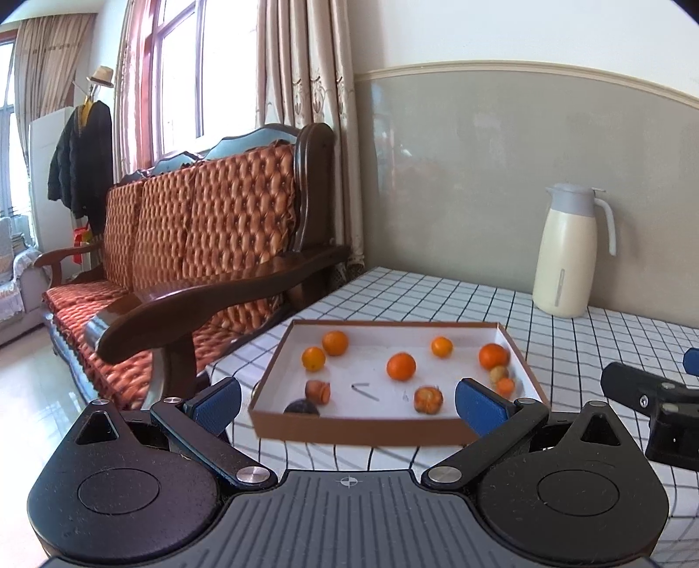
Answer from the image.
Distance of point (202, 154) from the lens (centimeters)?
105.6 cm.
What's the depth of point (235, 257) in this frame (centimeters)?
89.0 cm.
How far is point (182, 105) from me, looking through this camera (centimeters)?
137.0 cm.
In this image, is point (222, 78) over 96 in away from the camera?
No.
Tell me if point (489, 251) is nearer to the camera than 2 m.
Yes.
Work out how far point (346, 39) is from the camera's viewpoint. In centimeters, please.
69.0 cm.
